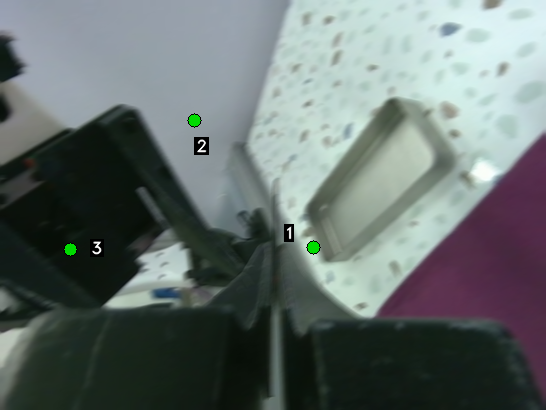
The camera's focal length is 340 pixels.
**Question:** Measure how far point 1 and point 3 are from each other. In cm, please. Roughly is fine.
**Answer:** 35

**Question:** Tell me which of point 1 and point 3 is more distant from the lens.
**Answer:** point 1

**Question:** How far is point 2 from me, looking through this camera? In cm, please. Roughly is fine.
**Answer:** 69

